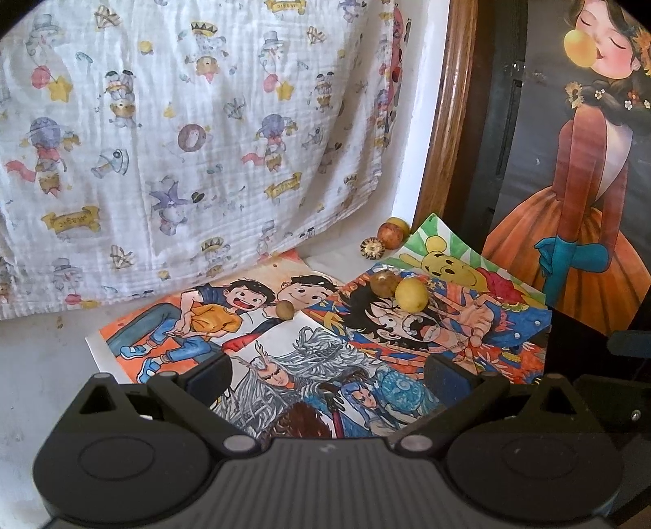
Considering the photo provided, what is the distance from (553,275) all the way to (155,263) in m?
0.985

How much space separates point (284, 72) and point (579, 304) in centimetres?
97.5

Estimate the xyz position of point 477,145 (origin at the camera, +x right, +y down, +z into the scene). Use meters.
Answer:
(0.439, -0.408, 0.748)

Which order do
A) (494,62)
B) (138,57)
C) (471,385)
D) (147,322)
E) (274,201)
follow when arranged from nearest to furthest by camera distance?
(471,385)
(138,57)
(147,322)
(274,201)
(494,62)

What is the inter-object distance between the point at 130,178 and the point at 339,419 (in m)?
0.344

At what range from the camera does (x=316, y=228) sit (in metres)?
0.555

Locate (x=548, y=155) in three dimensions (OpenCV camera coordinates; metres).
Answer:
(0.629, -0.366, 0.637)

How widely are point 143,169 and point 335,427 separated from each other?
0.345 metres

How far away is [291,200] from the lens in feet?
1.531

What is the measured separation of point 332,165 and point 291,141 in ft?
0.438

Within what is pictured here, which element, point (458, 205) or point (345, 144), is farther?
point (458, 205)

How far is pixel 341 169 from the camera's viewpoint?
539mm

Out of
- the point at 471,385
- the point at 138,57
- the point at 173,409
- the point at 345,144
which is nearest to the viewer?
the point at 173,409

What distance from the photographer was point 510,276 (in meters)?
0.662

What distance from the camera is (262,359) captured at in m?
0.349

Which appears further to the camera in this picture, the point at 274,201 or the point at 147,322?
the point at 274,201

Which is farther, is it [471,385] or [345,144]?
[345,144]

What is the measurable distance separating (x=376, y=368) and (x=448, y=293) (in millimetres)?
250

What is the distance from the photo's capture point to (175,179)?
31.2cm

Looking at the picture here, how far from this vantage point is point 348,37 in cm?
36.9

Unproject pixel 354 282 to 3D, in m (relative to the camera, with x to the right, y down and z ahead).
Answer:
(0.048, -0.002, 0.550)

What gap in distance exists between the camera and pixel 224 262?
1.392ft

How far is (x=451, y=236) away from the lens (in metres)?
0.722
